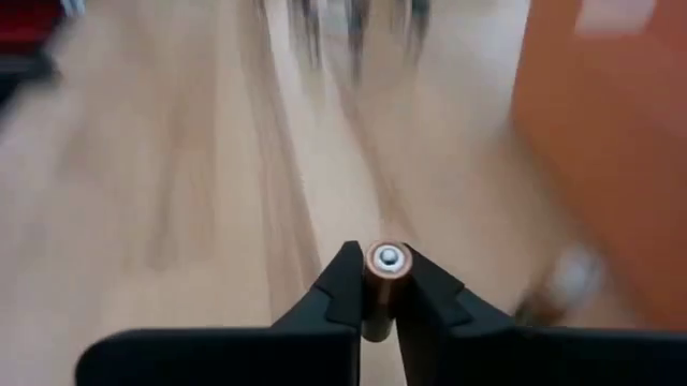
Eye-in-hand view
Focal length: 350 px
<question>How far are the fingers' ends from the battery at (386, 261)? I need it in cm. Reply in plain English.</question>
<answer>The gap between the jaw tips and the battery at (386, 261) is about 2.4 cm.</answer>
